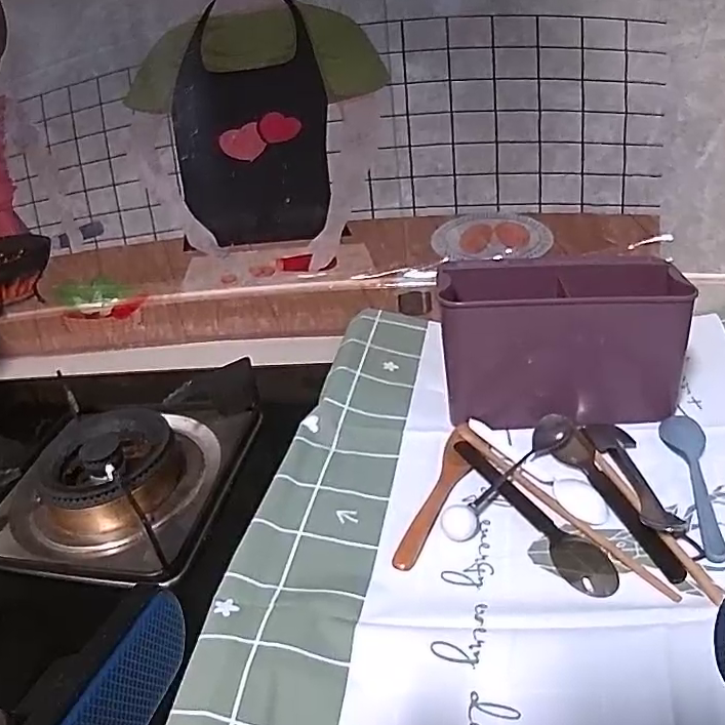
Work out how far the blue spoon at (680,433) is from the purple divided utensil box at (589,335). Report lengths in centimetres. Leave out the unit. 10.5
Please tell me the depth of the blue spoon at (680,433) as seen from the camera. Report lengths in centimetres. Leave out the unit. 45.6
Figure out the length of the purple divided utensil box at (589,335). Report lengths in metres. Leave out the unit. 0.180
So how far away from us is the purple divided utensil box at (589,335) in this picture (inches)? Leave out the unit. 17.3
